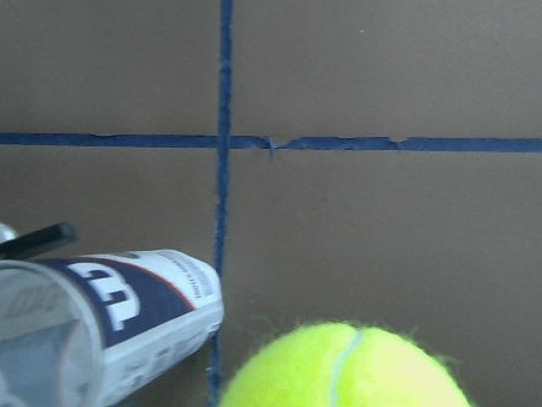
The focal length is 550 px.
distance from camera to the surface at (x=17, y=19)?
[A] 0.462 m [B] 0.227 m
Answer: [A] 0.462 m
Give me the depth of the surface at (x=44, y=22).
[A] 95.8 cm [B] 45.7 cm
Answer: [B] 45.7 cm
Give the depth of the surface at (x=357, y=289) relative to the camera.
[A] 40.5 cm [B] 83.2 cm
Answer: [A] 40.5 cm
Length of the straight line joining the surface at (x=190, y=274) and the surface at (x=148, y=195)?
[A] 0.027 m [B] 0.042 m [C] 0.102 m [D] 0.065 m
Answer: [C] 0.102 m
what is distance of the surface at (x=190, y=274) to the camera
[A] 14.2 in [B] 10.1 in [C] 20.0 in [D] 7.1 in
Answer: [A] 14.2 in
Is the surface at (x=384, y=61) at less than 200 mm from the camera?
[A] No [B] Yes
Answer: [A] No
